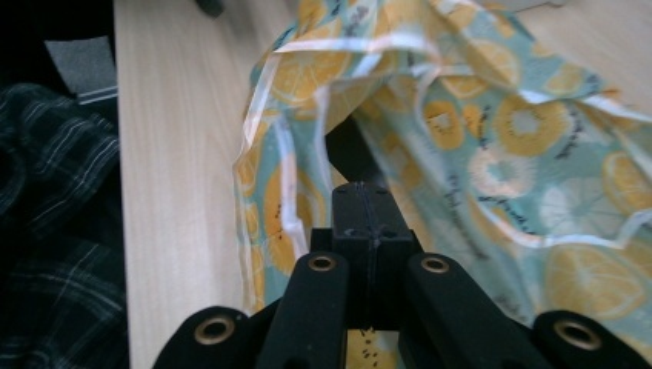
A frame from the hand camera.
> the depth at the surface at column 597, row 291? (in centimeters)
17.5
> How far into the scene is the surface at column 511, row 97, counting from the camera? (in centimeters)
23.4
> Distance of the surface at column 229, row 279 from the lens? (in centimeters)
20.9
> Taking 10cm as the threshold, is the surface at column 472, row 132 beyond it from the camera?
yes
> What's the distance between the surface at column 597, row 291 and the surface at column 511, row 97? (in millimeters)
132
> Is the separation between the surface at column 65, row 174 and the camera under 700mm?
yes
